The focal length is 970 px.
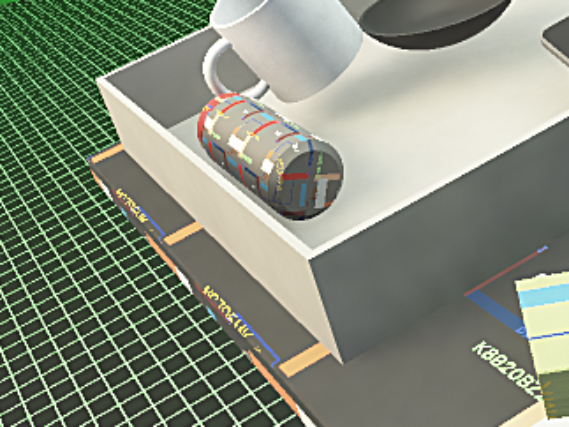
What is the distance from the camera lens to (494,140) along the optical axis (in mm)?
718

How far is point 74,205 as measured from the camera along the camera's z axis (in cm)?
244.6

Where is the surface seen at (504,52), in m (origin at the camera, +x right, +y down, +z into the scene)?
(0.185, -0.136, 0.832)

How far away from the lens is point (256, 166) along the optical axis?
685 millimetres

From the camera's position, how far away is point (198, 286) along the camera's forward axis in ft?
2.23

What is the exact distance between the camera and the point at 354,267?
1.784ft

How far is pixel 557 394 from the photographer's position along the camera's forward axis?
0.48 m

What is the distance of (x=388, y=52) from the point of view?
900 millimetres

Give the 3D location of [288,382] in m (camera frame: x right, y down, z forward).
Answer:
(0.002, 0.096, 0.567)

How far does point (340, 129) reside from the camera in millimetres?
799

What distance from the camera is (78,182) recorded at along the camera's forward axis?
2.55 meters
